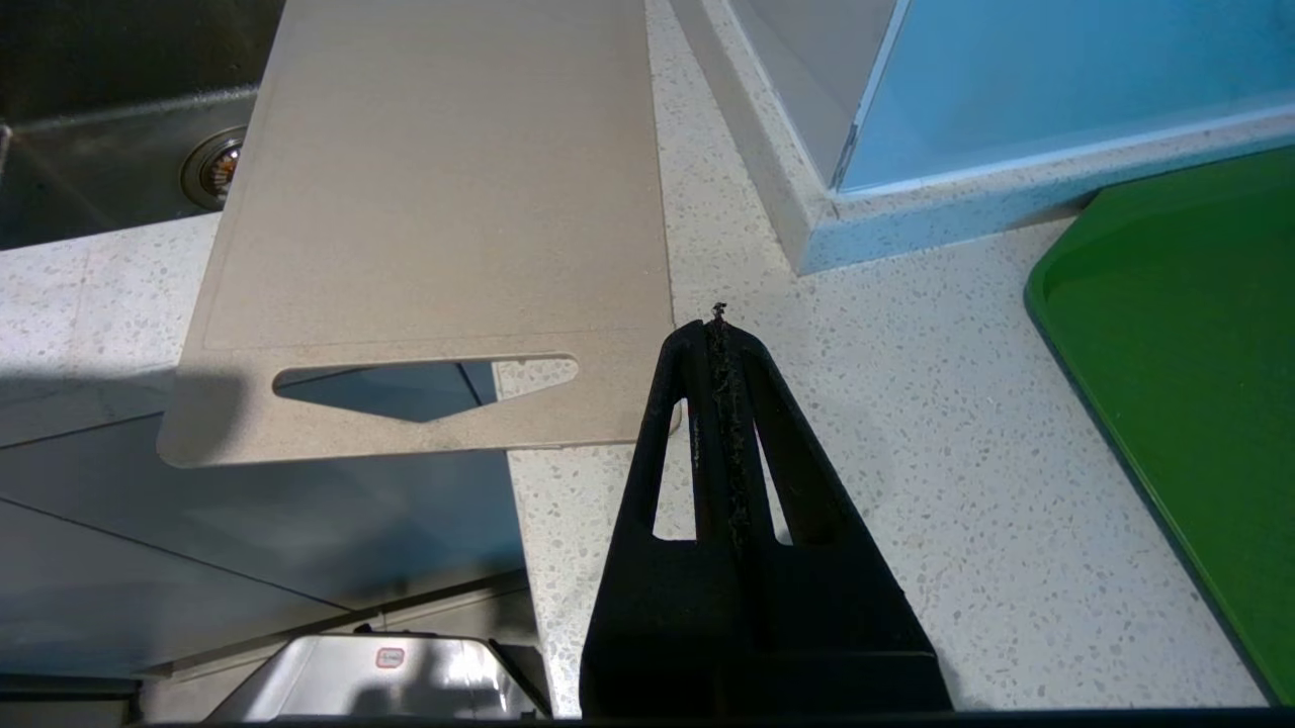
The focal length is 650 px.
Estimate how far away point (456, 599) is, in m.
1.112
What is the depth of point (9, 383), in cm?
32.1
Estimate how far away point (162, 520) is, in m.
0.513
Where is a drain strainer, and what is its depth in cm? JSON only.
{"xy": [208, 168], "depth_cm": 65.3}
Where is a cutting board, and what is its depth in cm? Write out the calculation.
Pixel: (442, 234)
Edges: (217, 234), (662, 210)
Apparent span = √((662 − 217)² + (234 − 210)²) = 446 px
Actual span ≈ 25.0 cm
Depth = focal length × actual span / apparent span = 650 × 25.0 / 446 = 36.4 cm
